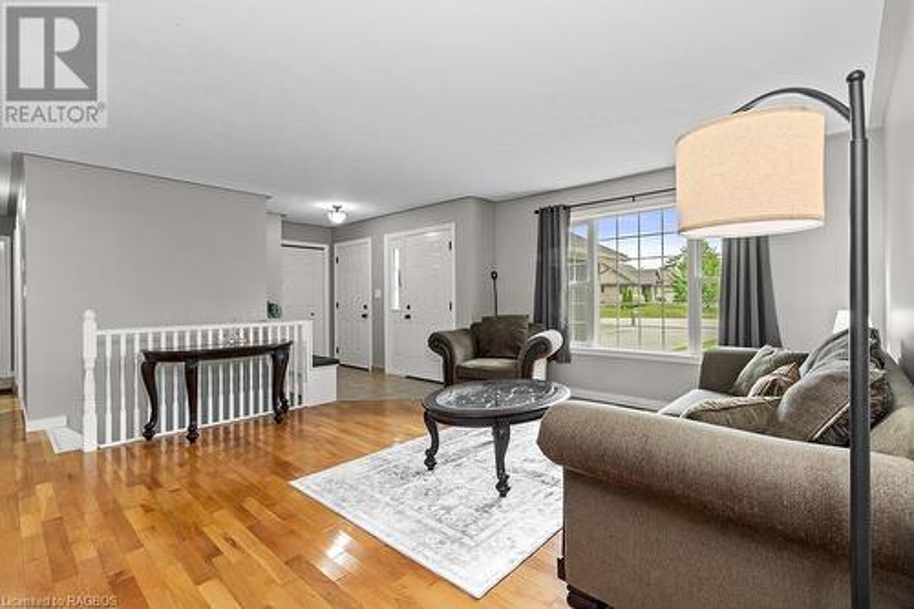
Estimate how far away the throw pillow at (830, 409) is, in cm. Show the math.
Endpoints: (776, 408), (892, 407)
True size ~ 33.0 cm
Size in the image = sqrt((892 - 776)**2 + (408 - 407)**2) = 116 px
Focal length ~ 440 px
Distance = focal length * true size / size in the image = 440 * 33.0 / 116 = 125.2 cm
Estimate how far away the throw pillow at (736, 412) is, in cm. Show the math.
Endpoints: (681, 415), (776, 418)
True size ~ 29.8 cm
Size in the image = sqrt((776 - 681)**2 + (418 - 415)**2) = 95 px
Distance = focal length * true size / size in the image = 440 * 29.8 / 95 = 138.0 cm
